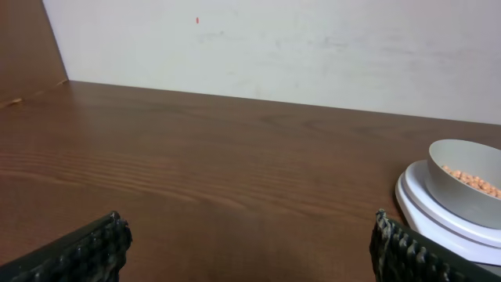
**What's the approach-axis offset to the white scale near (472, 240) from the fingertips?
A. 7.1 inches
B. 4.8 inches**
B

**The bowl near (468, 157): how far in front of the fingers, along the direction the hand points?
A. 2.6 inches
B. 4.7 inches
C. 8.5 inches**
C

**Determine the left-right offset of the white scale from the fingertips.
A. right 9.1 inches
B. left 9.1 inches**
A

